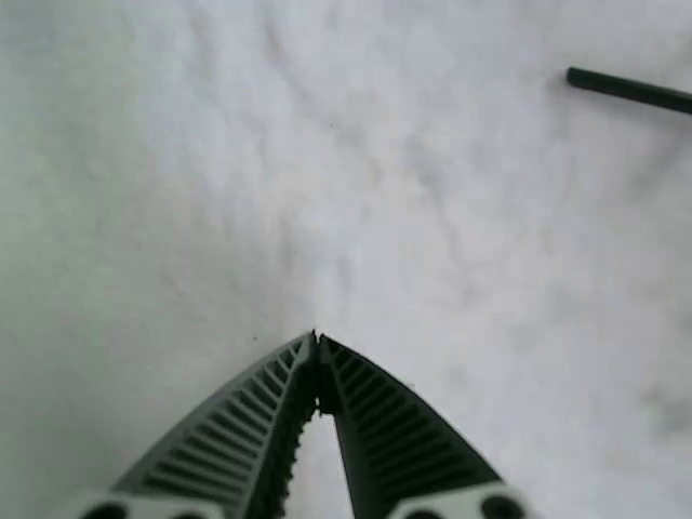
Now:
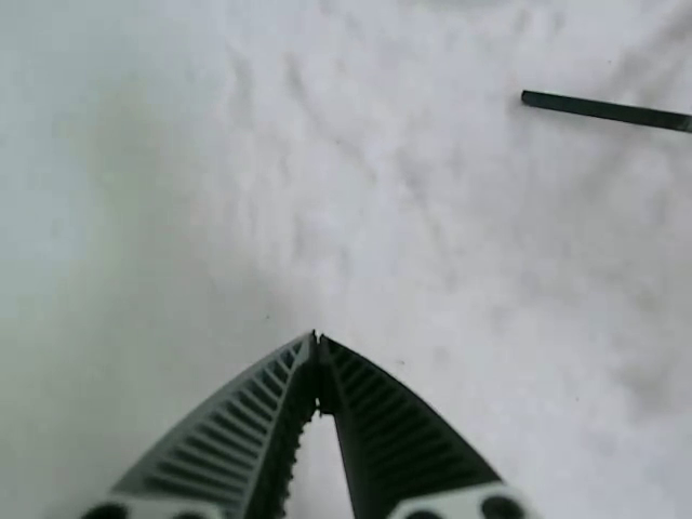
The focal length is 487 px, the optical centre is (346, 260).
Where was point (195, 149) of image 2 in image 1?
[147, 129]
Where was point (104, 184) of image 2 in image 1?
[34, 172]
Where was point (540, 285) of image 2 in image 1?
[570, 301]
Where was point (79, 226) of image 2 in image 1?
[10, 224]
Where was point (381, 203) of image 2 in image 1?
[386, 203]
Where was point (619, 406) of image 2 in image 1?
[643, 425]
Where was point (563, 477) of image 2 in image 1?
[580, 493]
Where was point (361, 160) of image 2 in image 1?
[362, 149]
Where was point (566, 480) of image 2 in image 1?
[582, 496]
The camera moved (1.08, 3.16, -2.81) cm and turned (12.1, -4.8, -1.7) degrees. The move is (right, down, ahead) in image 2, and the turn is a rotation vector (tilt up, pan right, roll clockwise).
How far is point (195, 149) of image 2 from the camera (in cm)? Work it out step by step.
In image 1: (147, 129)
Lens distortion: small
Corrected for the turn = (147, 129) rotated by (-12.1, 4.8, 1.7) degrees = (201, 232)
Shift in y = 232 - 149 = 83 px
Pixels from centre = 232 - 260 = -28 px
Depth = (focal length × move down - pixels from centre × move ahead) / shift = (487 × 3.16 - (-28) × (-2.81)) / 83 = (1538.92 - 78.68) / 83 = 1460.24 / 83 = 17.6 cm
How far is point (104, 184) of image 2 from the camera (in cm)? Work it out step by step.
In image 1: (34, 172)
Lens distortion: small
Corrected for the turn = (34, 172) rotated by (-12.1, 4.8, 1.7) degrees = (94, 269)
Shift in y = 269 - 184 = 85 px
Pixels from centre = 269 - 260 = 9 px
Depth = (focal length × move down - pixels from centre × move ahead) / shift = (487 × 3.16 - 9 × (-2.81)) / 85 = (1538.92 - (-25.29)) / 85 = 1564.21 / 85 = 18.4 cm
